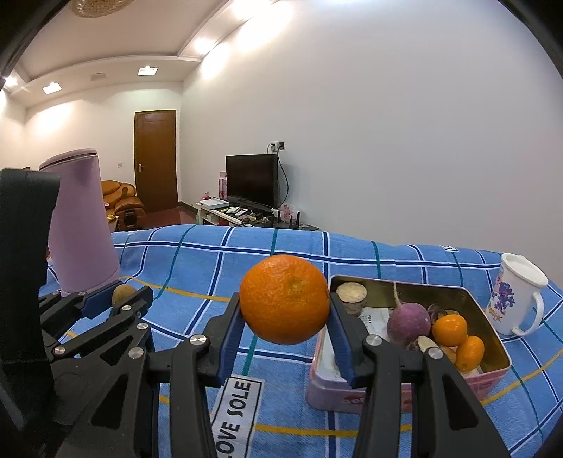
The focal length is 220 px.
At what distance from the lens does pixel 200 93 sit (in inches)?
106.47

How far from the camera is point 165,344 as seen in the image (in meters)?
0.193

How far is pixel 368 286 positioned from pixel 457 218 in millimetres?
1073

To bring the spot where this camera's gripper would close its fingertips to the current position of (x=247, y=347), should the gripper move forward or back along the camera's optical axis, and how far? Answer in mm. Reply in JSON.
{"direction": "forward", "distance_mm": 76}

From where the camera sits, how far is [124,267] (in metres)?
0.333

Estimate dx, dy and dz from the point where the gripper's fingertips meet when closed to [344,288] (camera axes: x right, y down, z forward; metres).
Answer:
(0.071, 0.018, 0.120)

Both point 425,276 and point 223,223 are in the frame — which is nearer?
point 425,276

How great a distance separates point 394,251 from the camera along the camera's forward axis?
30.7cm

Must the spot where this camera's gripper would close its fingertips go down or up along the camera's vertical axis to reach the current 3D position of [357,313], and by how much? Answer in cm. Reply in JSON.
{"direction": "down", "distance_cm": 4.7}

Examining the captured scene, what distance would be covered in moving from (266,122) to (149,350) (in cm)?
208.7

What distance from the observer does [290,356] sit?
198 millimetres

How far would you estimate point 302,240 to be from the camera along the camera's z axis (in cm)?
33.2

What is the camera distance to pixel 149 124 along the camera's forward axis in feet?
10.477

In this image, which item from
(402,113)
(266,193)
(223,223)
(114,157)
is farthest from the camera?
(114,157)

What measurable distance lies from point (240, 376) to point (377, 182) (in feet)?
4.340

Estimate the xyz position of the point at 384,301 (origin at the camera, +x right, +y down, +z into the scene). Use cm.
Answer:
(13.2, 7.7, 25.6)

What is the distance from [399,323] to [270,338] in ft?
0.506

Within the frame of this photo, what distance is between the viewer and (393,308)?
25.7cm

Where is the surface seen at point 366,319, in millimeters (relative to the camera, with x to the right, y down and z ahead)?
(103, 96, 246)

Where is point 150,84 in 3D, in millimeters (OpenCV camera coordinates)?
(-2715, -3203, 2849)

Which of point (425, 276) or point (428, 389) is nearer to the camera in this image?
point (428, 389)

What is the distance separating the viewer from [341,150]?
134.7cm

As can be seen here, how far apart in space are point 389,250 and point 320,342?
8.23 inches

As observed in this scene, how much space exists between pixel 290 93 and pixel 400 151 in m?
1.064

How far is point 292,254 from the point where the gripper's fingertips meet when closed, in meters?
0.189

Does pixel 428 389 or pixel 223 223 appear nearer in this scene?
pixel 428 389

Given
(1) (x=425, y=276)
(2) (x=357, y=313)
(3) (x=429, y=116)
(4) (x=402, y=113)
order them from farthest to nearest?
(4) (x=402, y=113) > (3) (x=429, y=116) > (1) (x=425, y=276) > (2) (x=357, y=313)
